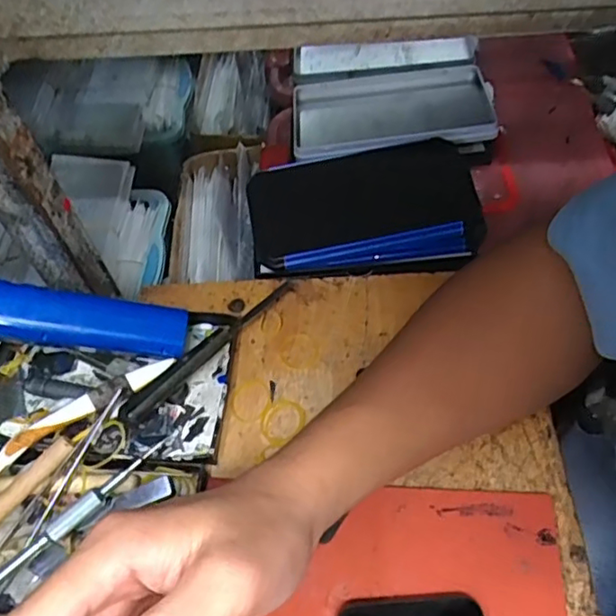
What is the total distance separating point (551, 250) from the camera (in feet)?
1.105

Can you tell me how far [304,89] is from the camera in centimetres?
56.2

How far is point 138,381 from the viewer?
0.389 metres

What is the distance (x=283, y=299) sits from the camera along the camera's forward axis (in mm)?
437

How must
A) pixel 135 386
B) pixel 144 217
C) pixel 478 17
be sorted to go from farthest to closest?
pixel 144 217 → pixel 135 386 → pixel 478 17

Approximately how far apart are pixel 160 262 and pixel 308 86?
220mm

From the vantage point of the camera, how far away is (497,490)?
1.166ft

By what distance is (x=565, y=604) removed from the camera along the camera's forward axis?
32.0 cm

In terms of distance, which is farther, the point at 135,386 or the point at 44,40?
the point at 135,386

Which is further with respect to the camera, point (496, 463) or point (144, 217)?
point (144, 217)

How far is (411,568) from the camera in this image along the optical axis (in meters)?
0.331

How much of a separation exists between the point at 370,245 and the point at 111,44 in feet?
0.737

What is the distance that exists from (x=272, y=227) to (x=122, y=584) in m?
0.331

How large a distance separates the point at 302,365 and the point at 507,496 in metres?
0.152

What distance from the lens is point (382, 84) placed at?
55.0 cm

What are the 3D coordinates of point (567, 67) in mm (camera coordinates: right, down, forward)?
(234, -216, 523)

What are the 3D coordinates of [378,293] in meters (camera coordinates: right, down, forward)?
(0.051, -0.011, 0.433)

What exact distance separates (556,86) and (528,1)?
1.009 feet

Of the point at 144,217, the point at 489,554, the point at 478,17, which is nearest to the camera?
the point at 478,17

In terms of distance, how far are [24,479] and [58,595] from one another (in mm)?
162

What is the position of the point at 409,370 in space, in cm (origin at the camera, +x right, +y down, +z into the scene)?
(5.5, 3.3, 32.1)

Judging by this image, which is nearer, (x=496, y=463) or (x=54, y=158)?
(x=496, y=463)

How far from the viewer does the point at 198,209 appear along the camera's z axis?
1.989ft
